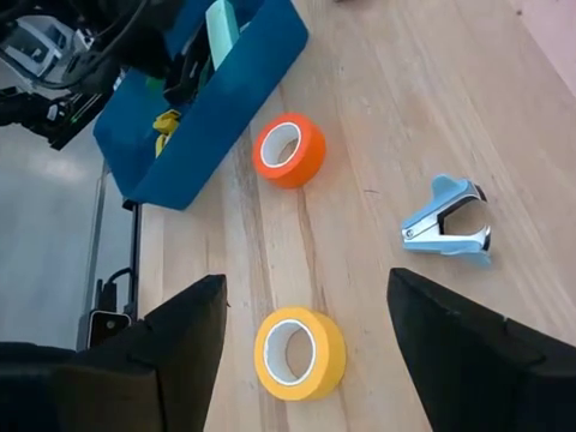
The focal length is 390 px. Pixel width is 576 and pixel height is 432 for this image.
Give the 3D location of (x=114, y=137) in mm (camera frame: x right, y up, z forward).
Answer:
(-227, 103, 496)

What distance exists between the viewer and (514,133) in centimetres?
24.7

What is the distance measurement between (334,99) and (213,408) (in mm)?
284

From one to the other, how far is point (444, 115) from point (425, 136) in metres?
0.019

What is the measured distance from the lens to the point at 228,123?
1.284 feet

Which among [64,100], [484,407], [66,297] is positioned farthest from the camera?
[66,297]

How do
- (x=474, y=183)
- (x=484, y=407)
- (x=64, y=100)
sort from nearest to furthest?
(x=484, y=407) < (x=474, y=183) < (x=64, y=100)

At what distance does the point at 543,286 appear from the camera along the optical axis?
0.211 meters

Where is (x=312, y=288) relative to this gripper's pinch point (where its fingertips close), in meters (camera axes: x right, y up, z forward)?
(0.013, -0.036, 0.187)

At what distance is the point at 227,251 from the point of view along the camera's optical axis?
0.366 metres

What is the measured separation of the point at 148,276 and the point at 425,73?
0.341 metres

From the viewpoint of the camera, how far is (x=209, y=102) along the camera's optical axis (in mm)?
363

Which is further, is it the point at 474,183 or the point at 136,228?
the point at 136,228

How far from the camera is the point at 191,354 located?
7.2 cm

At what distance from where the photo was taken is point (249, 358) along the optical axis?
1.019 feet

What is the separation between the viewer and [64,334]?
2117mm

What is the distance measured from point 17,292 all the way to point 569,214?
3.279 meters

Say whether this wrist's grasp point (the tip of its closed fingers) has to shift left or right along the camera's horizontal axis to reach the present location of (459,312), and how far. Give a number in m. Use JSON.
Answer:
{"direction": "right", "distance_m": 0.029}

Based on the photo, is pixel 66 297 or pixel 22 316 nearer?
pixel 66 297

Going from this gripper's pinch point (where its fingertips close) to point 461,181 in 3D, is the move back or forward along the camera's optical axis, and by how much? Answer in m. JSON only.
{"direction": "forward", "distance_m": 0.121}

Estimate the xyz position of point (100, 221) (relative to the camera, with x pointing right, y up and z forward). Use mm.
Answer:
(-1145, -33, 2306)

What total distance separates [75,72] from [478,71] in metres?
0.347

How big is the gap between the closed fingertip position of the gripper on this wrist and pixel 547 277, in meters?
0.168

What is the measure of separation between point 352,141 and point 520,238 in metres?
0.144

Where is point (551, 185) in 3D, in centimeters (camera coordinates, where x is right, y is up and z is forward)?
(14.8, 1.7, 22.5)

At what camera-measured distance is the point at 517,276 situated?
0.220 meters

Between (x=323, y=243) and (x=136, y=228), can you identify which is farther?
(x=136, y=228)
